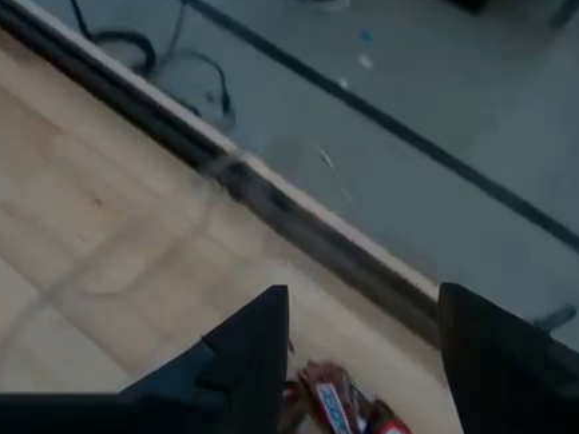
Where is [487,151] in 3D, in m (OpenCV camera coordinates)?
(0.696, -0.229, 1.498)

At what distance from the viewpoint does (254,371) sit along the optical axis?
0.238 feet

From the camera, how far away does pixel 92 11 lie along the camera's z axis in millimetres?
1671

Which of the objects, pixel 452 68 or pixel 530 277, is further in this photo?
pixel 452 68

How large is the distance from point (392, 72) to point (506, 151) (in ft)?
1.69

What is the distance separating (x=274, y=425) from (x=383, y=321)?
8.14 inches

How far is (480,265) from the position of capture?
1.25 m

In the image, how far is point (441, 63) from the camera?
1.73m

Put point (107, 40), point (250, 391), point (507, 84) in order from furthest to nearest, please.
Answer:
1. point (507, 84)
2. point (107, 40)
3. point (250, 391)

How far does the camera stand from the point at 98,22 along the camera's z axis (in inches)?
64.59

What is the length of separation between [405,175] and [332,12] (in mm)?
860

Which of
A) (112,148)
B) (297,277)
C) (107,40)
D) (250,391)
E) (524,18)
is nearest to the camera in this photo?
(250,391)

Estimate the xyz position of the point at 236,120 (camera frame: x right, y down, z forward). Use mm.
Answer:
(-172, -314, 1447)

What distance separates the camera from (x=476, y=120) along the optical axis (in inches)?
62.02

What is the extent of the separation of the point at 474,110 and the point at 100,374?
64.84 inches

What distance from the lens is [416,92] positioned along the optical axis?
1618mm

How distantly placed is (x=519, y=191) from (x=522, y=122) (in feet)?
1.14

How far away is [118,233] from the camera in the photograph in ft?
0.98

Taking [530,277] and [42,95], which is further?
[530,277]

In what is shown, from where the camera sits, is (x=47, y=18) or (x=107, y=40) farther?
(x=107, y=40)

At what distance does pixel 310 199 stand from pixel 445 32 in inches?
72.39

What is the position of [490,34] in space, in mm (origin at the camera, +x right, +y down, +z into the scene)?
(882, -803, 1879)

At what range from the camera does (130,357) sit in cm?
25.7
